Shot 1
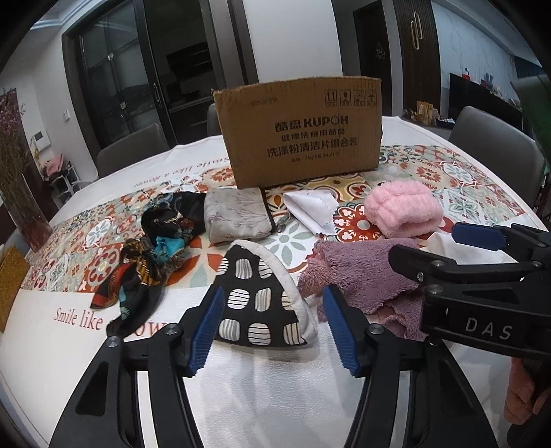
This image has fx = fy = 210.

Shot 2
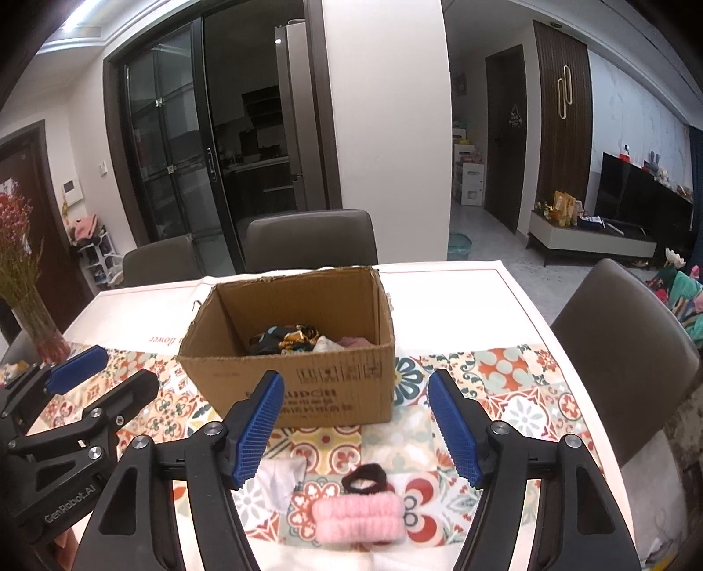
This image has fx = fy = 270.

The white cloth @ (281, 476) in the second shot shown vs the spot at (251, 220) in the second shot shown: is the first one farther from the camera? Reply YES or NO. NO
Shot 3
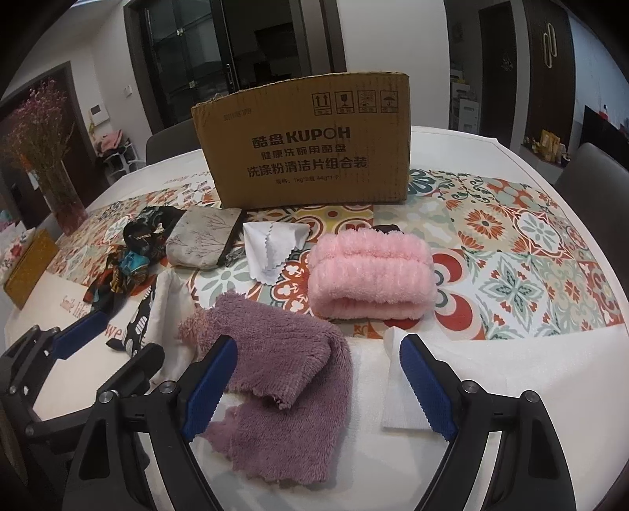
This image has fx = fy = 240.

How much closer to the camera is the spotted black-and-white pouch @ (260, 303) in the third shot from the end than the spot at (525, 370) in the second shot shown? 22.9 cm
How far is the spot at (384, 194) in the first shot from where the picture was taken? 18.9 cm
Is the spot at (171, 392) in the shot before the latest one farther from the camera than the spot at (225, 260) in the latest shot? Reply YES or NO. YES
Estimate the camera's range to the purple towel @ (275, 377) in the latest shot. 11.8 cm
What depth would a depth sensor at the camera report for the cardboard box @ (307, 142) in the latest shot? 22.2 cm
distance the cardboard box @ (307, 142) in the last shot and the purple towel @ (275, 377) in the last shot 21.5 cm
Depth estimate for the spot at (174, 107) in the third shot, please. 135.1 cm
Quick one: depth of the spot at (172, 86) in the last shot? 119.7 cm
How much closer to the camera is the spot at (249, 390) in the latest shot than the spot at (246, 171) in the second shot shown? 285.5 cm
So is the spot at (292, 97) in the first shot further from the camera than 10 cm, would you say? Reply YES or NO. YES
